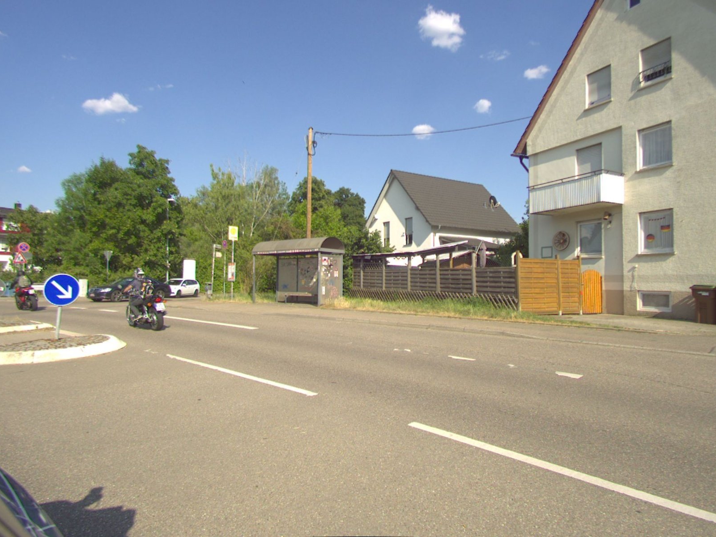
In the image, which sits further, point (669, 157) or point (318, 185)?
point (318, 185)

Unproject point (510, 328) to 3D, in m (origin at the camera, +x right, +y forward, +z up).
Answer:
(3.87, 11.30, -1.49)

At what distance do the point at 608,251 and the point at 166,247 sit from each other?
3496 centimetres

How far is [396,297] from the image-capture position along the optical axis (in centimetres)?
1964

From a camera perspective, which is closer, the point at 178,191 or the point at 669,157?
the point at 669,157

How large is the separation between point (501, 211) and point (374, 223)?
11593mm

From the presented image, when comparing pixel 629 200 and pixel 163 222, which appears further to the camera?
pixel 163 222

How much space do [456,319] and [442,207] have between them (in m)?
24.0

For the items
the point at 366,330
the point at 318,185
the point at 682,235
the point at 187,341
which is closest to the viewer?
the point at 187,341

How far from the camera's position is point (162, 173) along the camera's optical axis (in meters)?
39.2

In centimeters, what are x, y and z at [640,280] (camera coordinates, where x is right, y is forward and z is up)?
(925, 1451, -37)

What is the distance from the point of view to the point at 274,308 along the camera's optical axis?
1834cm

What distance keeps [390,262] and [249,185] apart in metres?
51.6

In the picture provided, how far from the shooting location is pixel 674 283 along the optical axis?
44.5 ft

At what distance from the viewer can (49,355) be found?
311 inches

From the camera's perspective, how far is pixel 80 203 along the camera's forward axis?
35.1 m

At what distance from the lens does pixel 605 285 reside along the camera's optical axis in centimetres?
1571

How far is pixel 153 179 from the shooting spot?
38.9m

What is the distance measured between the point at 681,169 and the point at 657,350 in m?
7.87

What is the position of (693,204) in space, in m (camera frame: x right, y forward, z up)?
(9.94, 13.06, 1.83)

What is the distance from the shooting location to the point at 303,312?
16623 millimetres

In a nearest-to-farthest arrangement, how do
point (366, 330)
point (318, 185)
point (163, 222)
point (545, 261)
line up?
point (366, 330)
point (545, 261)
point (163, 222)
point (318, 185)

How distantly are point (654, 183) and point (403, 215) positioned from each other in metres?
23.2
